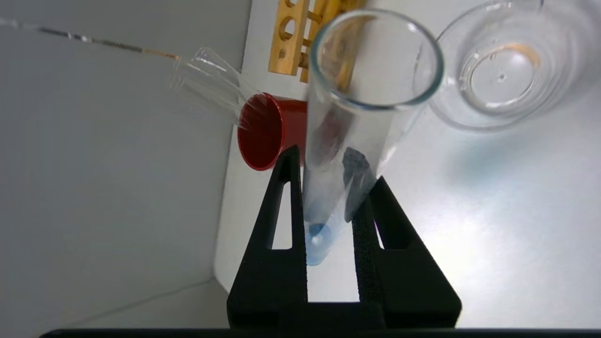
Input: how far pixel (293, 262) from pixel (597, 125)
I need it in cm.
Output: Pixel (293, 262) and pixel (597, 125) are 23.9 cm apart.
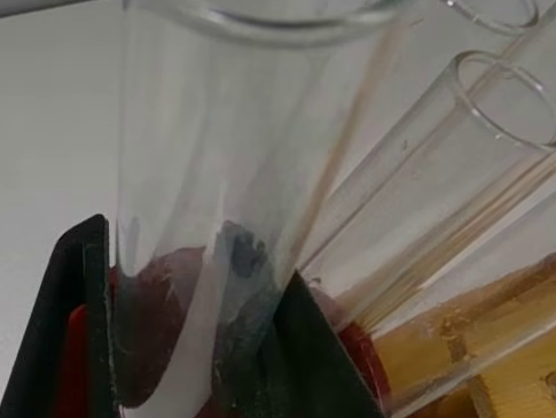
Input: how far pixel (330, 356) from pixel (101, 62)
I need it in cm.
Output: Pixel (330, 356) and pixel (101, 62) are 22.9 cm apart.
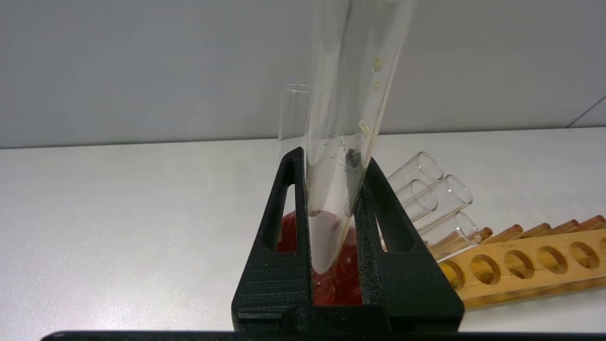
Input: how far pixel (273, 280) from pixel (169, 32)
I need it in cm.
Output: Pixel (273, 280) and pixel (169, 32) are 25.6 cm apart.
